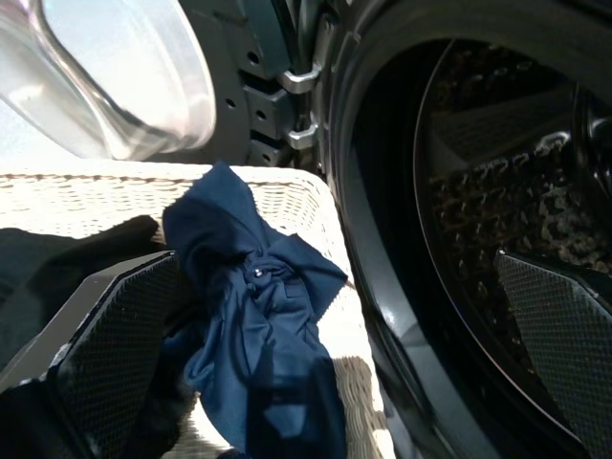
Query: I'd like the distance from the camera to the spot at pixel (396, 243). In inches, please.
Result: 15
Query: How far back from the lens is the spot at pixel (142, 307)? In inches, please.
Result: 3
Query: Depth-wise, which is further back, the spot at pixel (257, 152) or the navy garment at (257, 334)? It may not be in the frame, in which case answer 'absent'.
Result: spot at pixel (257, 152)
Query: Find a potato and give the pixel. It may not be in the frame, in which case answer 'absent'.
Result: absent
